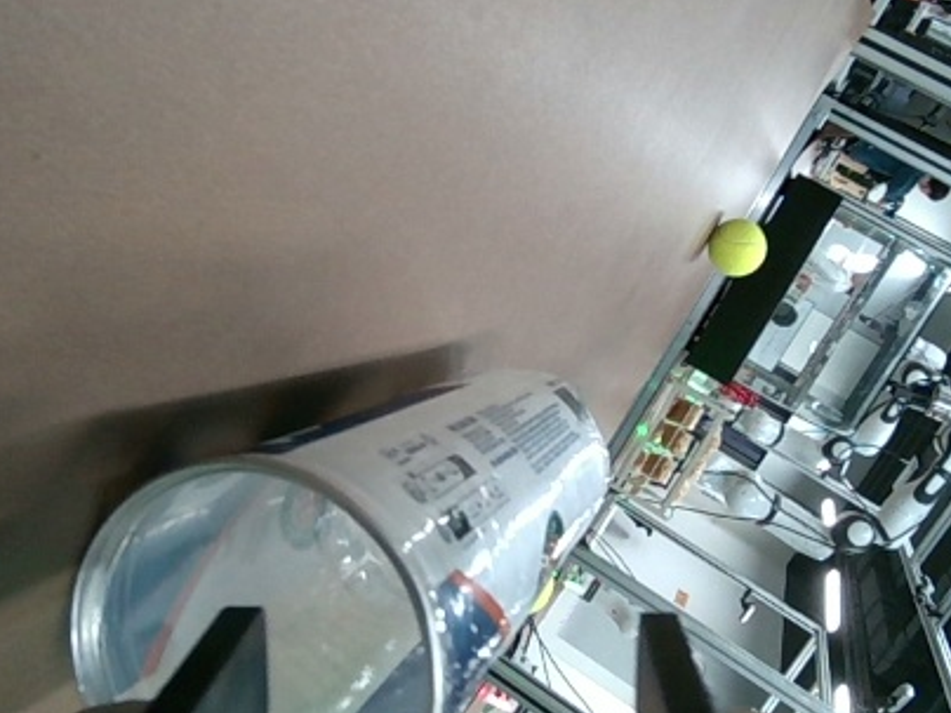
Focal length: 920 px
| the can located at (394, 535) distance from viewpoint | 0.162 m. |
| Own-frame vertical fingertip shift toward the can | Up. |
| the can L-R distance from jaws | Left 0.010 m. |
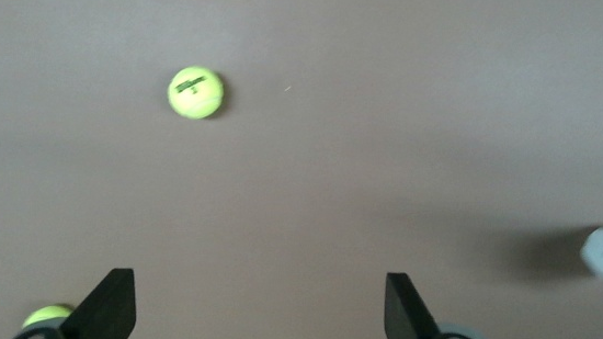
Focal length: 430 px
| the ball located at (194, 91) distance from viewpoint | 0.536 m. |
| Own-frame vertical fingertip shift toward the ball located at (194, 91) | Up. |
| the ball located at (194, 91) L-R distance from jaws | Left 0.107 m. |
